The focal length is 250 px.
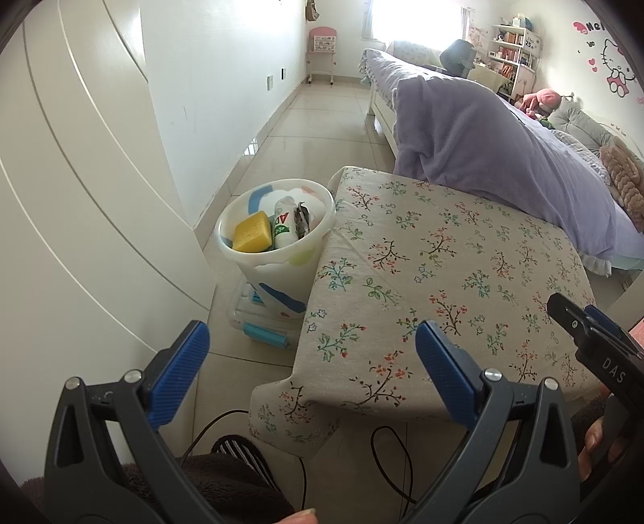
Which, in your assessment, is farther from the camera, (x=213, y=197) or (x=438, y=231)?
(x=213, y=197)

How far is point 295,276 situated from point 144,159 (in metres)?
0.29

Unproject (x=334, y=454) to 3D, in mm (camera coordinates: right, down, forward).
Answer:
(48, 416, 390)

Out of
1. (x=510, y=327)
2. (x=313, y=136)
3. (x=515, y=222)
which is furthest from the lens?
(x=313, y=136)

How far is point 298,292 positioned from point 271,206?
17.0 centimetres

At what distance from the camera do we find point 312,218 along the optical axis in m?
0.44

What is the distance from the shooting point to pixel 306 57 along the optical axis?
2.21 m

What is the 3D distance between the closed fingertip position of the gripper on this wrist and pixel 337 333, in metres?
0.12

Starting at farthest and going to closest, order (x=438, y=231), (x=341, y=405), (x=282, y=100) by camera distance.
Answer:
(x=282, y=100) > (x=438, y=231) > (x=341, y=405)

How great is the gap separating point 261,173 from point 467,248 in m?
0.88

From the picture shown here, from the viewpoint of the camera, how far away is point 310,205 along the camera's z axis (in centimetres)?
42.4

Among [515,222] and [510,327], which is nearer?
[510,327]

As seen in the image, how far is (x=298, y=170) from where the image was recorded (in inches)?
40.49

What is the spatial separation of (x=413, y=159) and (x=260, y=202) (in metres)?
0.33

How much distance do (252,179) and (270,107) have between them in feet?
2.00

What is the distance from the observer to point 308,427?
0.702 ft

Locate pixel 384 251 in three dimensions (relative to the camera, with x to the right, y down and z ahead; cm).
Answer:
(9.3, -0.4, 30.8)

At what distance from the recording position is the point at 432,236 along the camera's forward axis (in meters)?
0.33

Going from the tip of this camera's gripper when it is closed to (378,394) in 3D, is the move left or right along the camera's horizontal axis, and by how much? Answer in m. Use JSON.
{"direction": "right", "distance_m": 0.062}

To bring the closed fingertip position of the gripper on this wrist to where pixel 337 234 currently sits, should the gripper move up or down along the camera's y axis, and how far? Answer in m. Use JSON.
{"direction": "up", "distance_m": 0.060}

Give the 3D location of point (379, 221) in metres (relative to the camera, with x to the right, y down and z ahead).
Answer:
(0.097, -0.046, 0.343)

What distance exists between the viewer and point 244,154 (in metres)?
0.98

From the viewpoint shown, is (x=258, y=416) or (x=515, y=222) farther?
(x=515, y=222)

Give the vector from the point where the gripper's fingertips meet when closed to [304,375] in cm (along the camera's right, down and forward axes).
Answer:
(-0.6, 7.6, 7.8)

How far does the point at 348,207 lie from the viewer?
0.36 metres

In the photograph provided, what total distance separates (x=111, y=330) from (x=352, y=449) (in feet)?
1.62

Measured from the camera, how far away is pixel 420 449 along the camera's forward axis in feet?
1.25
